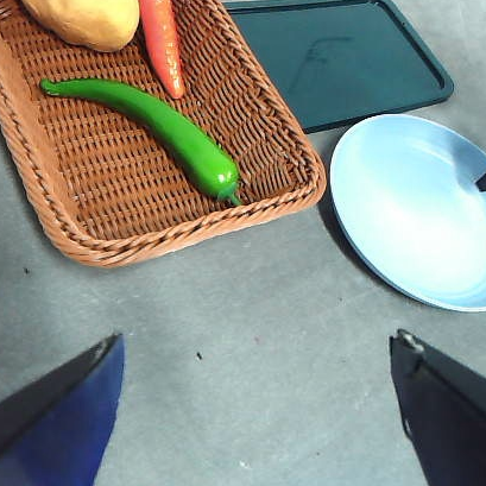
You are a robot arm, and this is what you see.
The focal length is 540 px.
- From the camera's view, to sweep the potato away from the gripper, do you sweep to the right?
= no
- If the image were displayed upside down on a monitor, which of the pepper seen at (x=185, y=141) or the potato would a viewer see further up the screen?
= the pepper
- If the pepper seen at (x=185, y=141) stays put and the potato is nudged so they separate, which way is the potato nudged, right or left, as the camera sees it?
= left
- Measuring distance in pixels from the image's bottom edge, which of the potato or the pepper seen at (x=185, y=141) is farther?
= the potato
